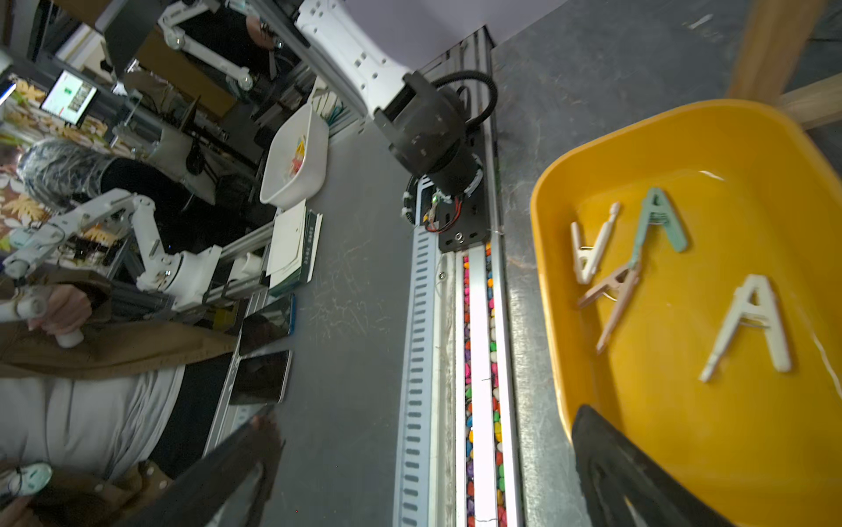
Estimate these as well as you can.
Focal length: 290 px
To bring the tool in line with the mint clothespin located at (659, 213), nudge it right.
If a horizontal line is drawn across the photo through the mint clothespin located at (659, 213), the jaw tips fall below it.
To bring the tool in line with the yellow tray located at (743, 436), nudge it right.
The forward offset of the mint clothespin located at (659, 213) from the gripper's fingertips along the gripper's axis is 17.8 cm.
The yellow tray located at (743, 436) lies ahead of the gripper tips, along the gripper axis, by 5.7 cm.
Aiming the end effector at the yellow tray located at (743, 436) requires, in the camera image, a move down.
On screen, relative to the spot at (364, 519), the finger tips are higher.
